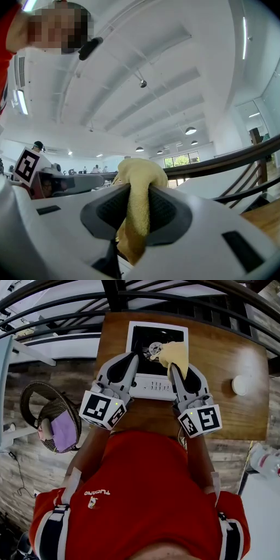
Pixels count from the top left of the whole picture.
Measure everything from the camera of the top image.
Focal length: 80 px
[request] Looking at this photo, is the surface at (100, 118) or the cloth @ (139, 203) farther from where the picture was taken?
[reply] The surface at (100, 118)
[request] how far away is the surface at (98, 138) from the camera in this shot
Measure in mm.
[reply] Approx. 4659 millimetres
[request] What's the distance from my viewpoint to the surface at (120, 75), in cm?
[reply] Approx. 221.9 centimetres
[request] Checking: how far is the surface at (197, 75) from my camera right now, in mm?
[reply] Approx. 2295 millimetres
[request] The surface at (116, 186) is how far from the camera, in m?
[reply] Approx. 0.090 metres
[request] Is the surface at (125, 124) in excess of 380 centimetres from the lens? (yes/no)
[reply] Yes
